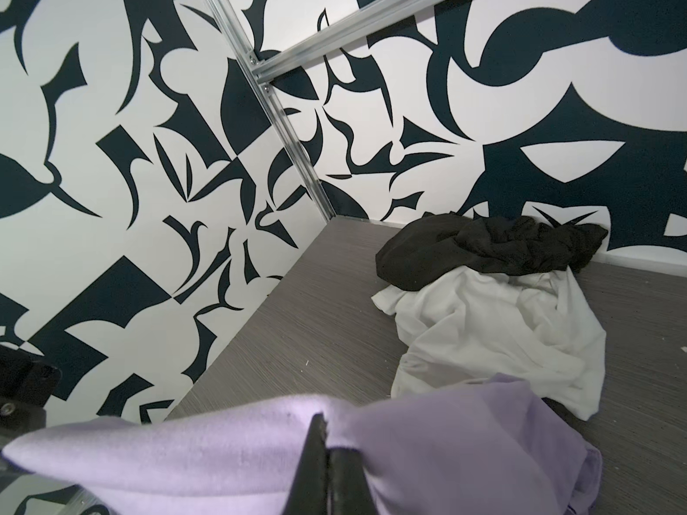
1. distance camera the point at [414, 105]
It's about 535 mm away.
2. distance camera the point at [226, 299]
It's about 769 mm away.
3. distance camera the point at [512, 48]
It's about 399 mm away.
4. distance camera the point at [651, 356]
It's about 375 mm away.
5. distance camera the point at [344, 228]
It's about 833 mm away.
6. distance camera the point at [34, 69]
It's about 460 mm away.
